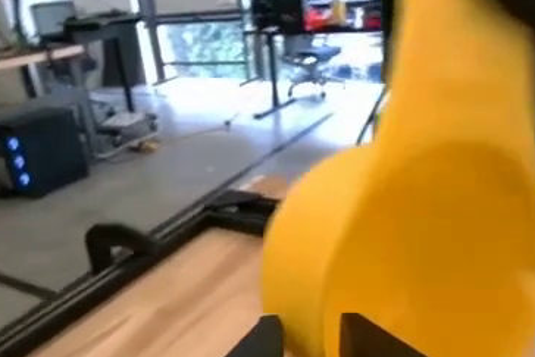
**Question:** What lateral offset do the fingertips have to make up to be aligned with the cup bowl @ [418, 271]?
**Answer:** I'd say 3.3 centimetres to the right.

